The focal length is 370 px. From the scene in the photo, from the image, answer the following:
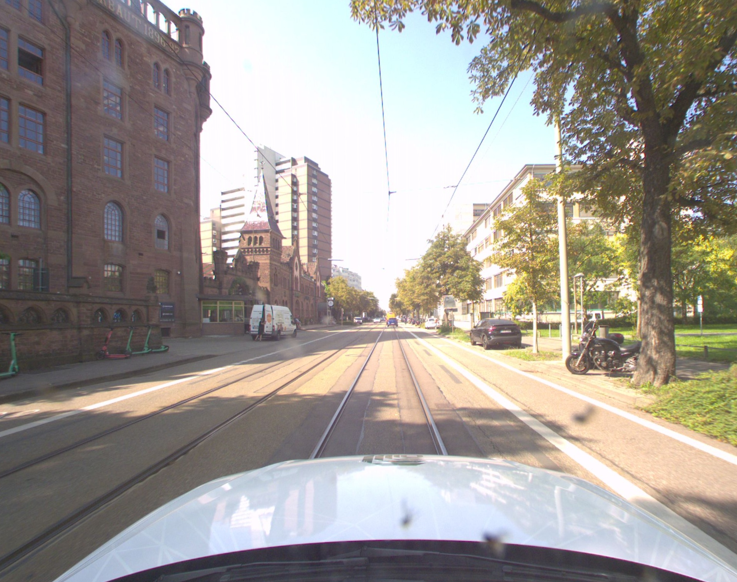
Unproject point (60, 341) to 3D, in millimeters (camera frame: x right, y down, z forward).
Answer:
(-9717, 1613, 12256)

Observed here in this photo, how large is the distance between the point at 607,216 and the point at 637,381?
4584mm

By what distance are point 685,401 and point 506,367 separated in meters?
6.14

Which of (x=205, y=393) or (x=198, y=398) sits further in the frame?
(x=205, y=393)

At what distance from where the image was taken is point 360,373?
10.4 m

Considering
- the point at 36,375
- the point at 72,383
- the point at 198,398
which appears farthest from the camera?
the point at 36,375

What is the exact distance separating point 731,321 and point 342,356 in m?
38.6

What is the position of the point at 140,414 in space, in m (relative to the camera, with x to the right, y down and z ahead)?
(-3.76, 2.04, 6.24)

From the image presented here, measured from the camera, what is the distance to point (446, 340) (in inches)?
968

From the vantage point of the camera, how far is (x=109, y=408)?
6817mm

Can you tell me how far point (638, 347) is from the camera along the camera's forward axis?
7.82 metres

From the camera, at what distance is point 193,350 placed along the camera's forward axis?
19.4m

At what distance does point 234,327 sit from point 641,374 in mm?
27446

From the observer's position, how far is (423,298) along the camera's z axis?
177 ft

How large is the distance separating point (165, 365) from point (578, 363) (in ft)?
43.0

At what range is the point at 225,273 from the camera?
3638cm

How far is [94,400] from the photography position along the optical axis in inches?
297

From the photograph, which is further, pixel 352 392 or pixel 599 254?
pixel 599 254

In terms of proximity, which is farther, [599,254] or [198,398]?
[599,254]

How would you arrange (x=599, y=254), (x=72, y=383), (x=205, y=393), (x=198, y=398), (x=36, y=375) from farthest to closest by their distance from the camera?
(x=599, y=254), (x=36, y=375), (x=72, y=383), (x=205, y=393), (x=198, y=398)

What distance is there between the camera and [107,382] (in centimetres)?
1054

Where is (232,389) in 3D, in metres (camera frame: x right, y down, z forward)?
(-3.02, 2.19, 8.37)

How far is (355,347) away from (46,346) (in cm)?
1223
